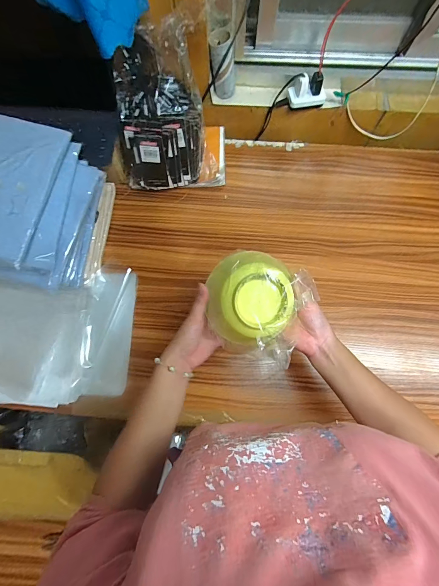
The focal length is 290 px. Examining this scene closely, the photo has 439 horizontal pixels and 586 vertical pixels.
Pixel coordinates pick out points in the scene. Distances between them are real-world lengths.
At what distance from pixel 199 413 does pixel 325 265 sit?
0.36 metres

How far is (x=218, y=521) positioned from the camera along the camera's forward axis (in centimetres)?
20.9

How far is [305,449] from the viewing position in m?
0.28

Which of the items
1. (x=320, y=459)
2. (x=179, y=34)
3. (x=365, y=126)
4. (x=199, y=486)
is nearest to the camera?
(x=199, y=486)

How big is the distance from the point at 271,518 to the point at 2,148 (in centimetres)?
53.7

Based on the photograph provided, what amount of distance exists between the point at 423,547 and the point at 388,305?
17.96 inches

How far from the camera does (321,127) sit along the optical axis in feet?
2.16

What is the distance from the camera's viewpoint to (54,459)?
499mm

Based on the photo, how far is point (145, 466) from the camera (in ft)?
1.17

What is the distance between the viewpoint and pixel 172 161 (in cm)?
56.9

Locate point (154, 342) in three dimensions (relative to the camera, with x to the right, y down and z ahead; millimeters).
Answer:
(-124, 95, 560)

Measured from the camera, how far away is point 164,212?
0.64 meters

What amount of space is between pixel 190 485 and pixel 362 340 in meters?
0.44

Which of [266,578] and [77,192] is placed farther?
[77,192]

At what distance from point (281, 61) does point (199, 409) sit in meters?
0.68

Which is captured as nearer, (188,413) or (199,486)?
(199,486)

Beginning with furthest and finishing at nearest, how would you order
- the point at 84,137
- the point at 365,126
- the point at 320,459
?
the point at 365,126, the point at 84,137, the point at 320,459

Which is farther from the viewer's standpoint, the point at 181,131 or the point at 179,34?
the point at 181,131

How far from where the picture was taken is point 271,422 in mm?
528

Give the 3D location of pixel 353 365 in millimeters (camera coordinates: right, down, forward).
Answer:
(188, 101, 413)

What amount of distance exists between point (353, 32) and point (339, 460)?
715 mm

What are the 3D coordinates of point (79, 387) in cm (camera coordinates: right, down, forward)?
(-25.2, 16.9, 52.4)

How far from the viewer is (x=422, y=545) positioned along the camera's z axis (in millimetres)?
181
